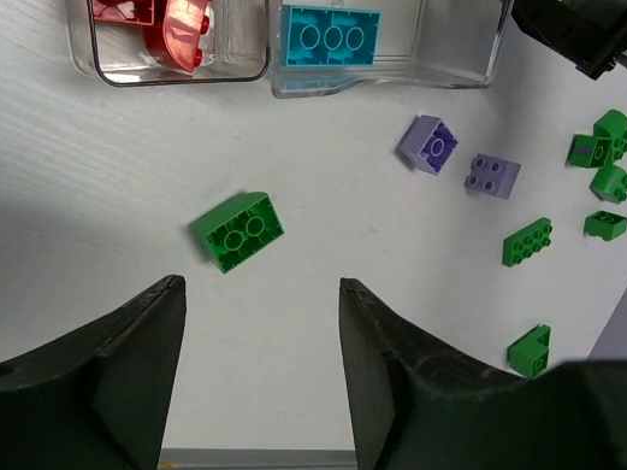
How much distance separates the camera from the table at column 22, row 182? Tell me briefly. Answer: Looks like 22.9 cm.
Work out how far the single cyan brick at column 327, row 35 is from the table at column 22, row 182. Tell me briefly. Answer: Straight line: 18.7 cm.
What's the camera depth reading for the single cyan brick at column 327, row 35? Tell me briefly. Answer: 27.7 cm or so.
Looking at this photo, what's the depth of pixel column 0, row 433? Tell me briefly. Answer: About 5.0 cm from the camera.
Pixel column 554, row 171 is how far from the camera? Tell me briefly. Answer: 50.7 cm from the camera.
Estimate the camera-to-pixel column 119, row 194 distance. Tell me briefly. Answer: 25.9 cm from the camera.
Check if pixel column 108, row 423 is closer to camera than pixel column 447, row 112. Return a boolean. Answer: true
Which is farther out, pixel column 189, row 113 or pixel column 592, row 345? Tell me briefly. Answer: I think pixel column 592, row 345.
